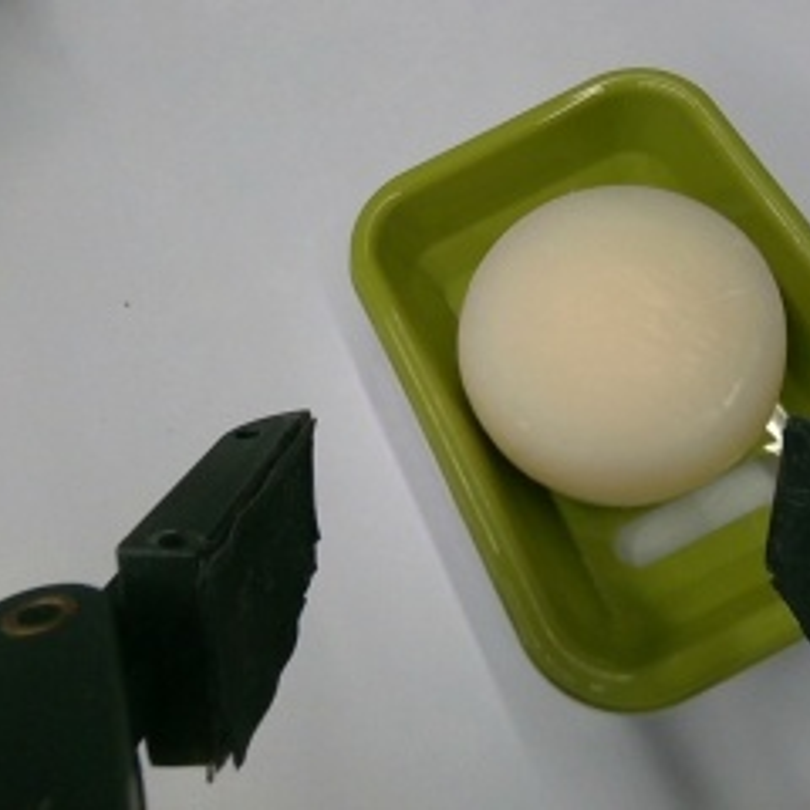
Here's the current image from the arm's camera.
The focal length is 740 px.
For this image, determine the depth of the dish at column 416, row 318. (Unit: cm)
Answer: about 17.2 cm
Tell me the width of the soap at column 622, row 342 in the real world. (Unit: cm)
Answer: about 6.6 cm
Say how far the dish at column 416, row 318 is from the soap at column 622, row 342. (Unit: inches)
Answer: about 2.0 in
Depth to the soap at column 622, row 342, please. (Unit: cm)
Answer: about 14.4 cm
